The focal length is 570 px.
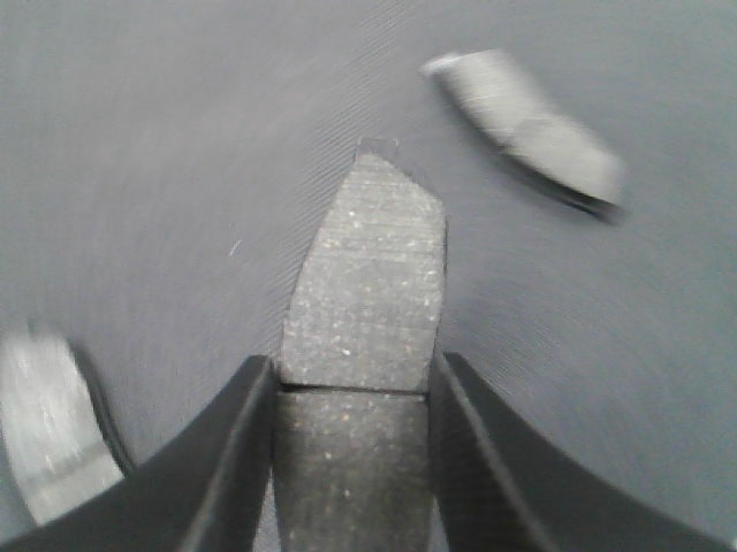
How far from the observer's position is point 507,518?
0.231 feet

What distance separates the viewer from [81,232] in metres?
0.253

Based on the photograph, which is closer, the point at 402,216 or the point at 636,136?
the point at 402,216

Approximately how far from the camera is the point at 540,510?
68 mm

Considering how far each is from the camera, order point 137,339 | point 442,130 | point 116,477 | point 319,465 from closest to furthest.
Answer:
point 319,465
point 116,477
point 137,339
point 442,130

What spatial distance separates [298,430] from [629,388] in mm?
201

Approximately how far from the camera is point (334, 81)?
288 millimetres

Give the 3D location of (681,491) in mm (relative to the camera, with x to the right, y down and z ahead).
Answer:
(145, 107, 254)

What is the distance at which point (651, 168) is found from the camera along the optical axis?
0.295m

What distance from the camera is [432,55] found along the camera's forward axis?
0.299 meters

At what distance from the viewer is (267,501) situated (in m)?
0.260

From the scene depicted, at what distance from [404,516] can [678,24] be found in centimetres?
32.8

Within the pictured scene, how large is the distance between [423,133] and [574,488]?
0.755 ft

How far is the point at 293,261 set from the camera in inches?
10.18

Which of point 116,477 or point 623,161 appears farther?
point 623,161

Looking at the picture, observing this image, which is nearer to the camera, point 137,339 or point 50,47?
point 137,339

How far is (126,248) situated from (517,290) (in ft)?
0.589

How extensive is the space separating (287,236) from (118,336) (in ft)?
0.275

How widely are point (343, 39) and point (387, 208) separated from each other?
0.633 feet

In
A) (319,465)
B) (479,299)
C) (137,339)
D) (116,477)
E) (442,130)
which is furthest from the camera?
(442,130)

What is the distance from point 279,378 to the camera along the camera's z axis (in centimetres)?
12.1

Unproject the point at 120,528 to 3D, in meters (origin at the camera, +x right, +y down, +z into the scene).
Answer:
(-0.026, 0.031, 0.064)

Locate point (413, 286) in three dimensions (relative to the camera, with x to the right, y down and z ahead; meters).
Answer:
(0.013, 0.008, 0.127)
